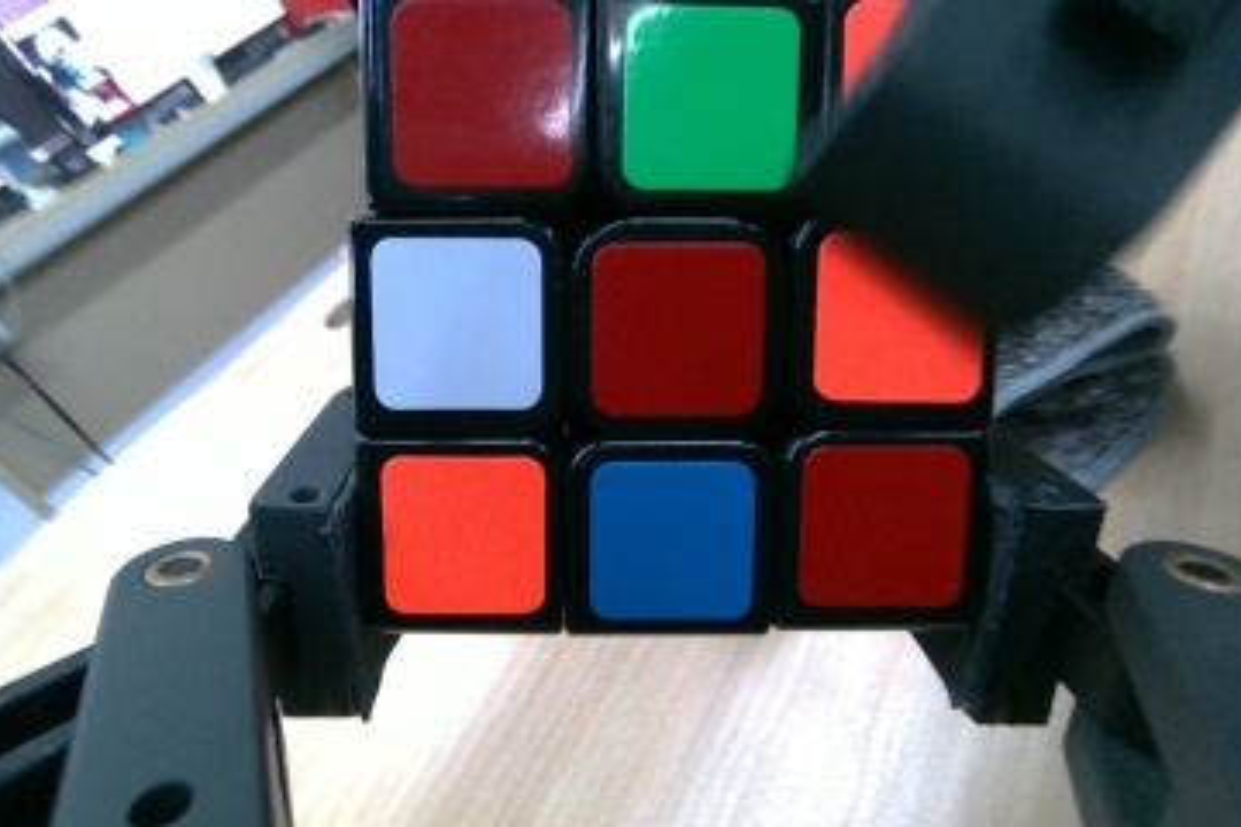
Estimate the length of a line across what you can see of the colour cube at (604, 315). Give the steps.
Real span ≈ 5.9 cm
Edge pixels: (356, 315), (966, 315)
Apparent span = 966 - 356 = 610 px
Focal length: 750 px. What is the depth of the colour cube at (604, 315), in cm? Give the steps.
Depth = focal length × real span / apparent span = 750 × 5.9 / 610 = 7.3 cm
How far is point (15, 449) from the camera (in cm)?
131.8
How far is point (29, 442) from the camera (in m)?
1.330
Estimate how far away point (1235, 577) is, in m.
0.067
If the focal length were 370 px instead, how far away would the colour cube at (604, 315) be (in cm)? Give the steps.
Depth = focal length × real span / apparent span = 370 × 5.9 / 610 = 3.6 cm
